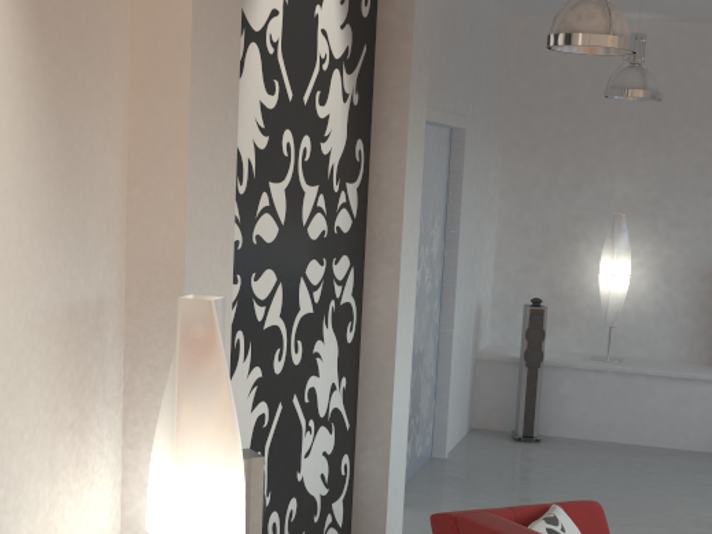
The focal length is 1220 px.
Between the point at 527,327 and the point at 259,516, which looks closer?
the point at 259,516

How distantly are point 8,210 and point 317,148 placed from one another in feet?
8.41

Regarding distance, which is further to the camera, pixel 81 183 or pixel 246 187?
pixel 246 187

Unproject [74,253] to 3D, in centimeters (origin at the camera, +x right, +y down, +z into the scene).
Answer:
(-80, -4, 360)

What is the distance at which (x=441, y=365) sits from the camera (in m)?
9.13

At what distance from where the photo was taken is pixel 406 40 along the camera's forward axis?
6.47 meters

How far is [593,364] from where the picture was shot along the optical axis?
9.94 meters

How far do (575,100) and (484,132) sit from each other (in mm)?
1139

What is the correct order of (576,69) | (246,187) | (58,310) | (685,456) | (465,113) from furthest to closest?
(576,69) > (685,456) > (465,113) > (246,187) > (58,310)

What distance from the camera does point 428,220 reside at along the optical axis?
27.8ft

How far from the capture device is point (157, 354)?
12.8ft

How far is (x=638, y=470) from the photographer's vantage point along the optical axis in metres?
9.04

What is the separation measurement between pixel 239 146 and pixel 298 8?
2.81 ft

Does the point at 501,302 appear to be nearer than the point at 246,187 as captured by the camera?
No

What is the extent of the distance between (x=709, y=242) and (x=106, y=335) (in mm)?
7453

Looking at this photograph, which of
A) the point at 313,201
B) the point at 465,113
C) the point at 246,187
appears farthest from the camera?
the point at 465,113

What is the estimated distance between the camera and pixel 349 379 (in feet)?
21.3

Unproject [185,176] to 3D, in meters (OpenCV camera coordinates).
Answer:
(-0.52, -0.27, 3.84)

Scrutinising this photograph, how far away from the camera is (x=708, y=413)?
9.74 meters

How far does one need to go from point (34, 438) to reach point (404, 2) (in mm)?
3711

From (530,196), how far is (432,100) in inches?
116

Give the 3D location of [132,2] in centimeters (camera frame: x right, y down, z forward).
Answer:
(-67, -80, 384)

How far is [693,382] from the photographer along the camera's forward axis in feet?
32.0
